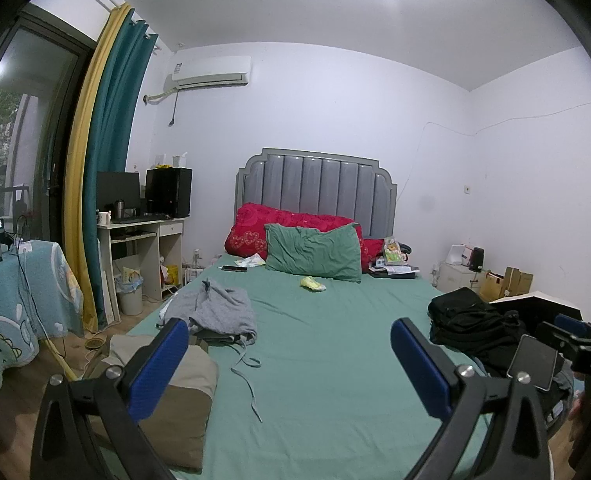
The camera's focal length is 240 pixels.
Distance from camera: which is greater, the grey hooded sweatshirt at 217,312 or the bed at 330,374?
grey hooded sweatshirt
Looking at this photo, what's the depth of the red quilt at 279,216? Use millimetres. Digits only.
1917
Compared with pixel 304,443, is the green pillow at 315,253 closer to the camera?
No
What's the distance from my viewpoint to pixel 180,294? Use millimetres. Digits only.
885
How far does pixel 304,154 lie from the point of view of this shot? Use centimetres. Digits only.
215.2
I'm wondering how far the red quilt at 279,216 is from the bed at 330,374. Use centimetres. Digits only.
144.9
